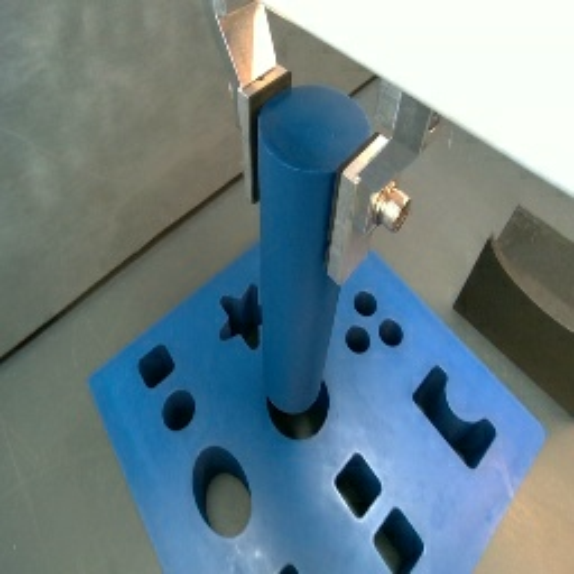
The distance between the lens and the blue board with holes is 224 millimeters.
